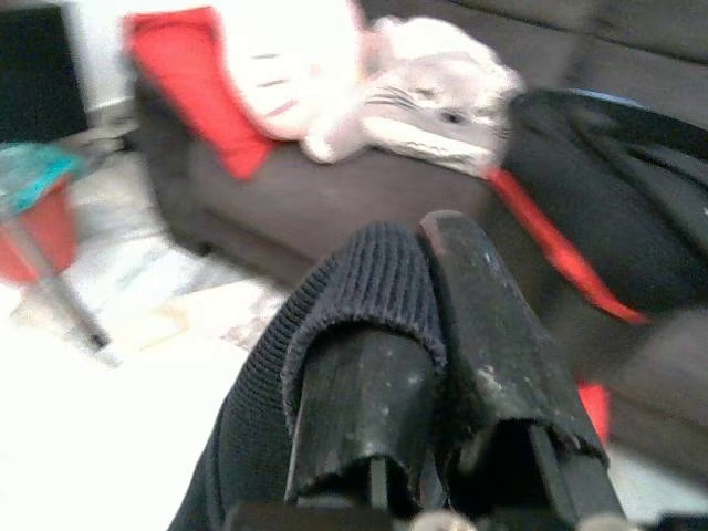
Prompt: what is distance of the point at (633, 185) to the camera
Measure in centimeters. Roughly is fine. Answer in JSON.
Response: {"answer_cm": 36}

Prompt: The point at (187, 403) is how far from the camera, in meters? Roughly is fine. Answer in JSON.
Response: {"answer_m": 0.90}

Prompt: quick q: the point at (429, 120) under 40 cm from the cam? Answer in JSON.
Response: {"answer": false}

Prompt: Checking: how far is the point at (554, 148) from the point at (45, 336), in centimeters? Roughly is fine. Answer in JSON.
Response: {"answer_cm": 107}

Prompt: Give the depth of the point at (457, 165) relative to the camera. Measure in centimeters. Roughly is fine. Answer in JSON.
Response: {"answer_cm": 91}

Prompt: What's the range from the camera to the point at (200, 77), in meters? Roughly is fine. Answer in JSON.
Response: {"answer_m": 0.85}

